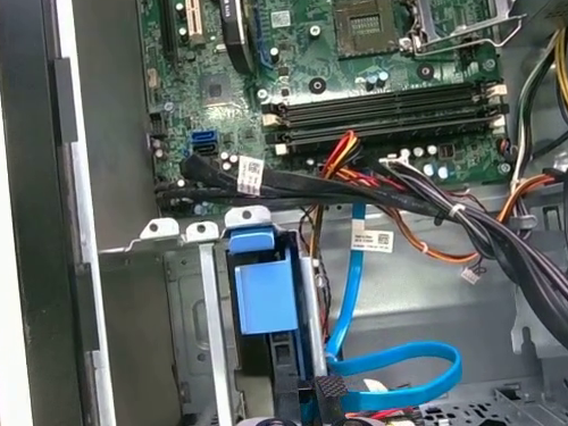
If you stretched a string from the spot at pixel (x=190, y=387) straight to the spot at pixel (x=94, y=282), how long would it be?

0.187 metres

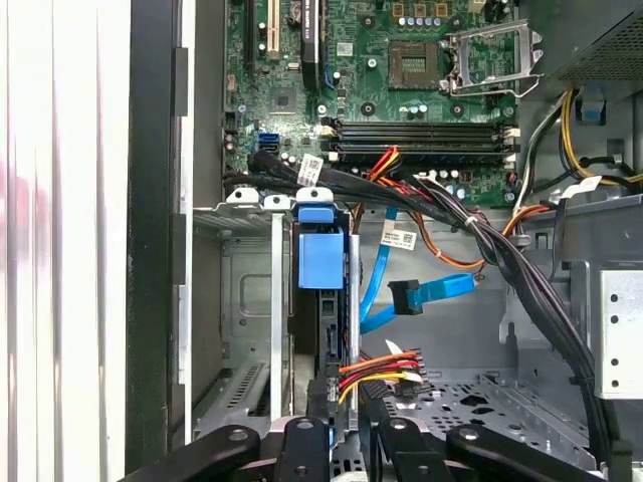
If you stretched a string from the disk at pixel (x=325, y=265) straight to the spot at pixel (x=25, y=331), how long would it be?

0.313 metres

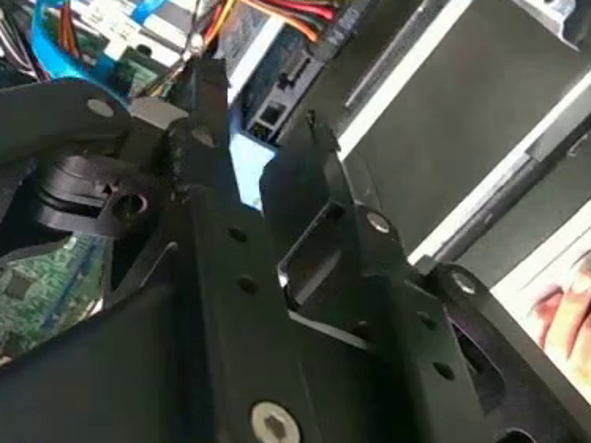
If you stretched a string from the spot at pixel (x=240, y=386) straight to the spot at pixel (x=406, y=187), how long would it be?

0.218 metres

